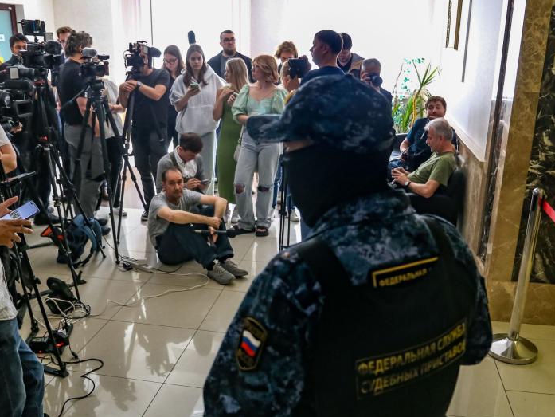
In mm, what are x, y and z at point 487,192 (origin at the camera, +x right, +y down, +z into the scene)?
(1273, -97, 3261)

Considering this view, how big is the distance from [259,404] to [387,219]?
387mm

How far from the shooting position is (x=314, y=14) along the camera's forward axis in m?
8.07

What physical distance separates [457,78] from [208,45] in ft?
15.2

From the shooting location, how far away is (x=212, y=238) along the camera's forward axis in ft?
12.5

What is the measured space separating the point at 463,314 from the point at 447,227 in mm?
174

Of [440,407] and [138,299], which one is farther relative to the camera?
[138,299]

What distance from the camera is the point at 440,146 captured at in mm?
3820

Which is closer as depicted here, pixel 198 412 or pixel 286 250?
pixel 286 250

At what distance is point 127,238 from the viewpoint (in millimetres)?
4479

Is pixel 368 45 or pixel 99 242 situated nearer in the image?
pixel 99 242

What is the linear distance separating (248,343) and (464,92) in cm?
416

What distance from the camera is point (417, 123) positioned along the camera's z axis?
4.41 metres

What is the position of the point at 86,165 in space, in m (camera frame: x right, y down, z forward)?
(-1.57, -0.35, 4.34)

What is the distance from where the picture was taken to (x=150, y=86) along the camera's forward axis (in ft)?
15.0

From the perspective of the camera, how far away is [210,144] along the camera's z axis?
4.83 m

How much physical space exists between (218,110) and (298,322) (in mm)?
3889

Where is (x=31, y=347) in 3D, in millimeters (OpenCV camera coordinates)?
(-1263, 711, 2704)

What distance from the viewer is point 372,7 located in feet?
25.9

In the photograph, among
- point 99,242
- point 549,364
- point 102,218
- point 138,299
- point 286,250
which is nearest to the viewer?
point 286,250

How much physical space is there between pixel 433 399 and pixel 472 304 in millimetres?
205

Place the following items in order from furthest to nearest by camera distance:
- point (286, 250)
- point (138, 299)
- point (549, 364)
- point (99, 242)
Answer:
point (99, 242) → point (138, 299) → point (549, 364) → point (286, 250)

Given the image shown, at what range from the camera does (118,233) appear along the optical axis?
4154 mm
